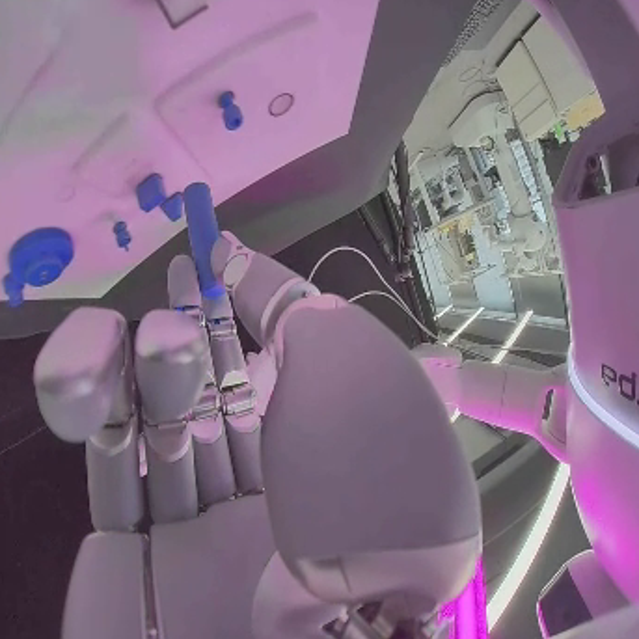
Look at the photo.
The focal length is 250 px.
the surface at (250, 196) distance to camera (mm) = 319
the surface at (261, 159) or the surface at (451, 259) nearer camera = surface at (261, 159)
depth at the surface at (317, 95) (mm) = 199
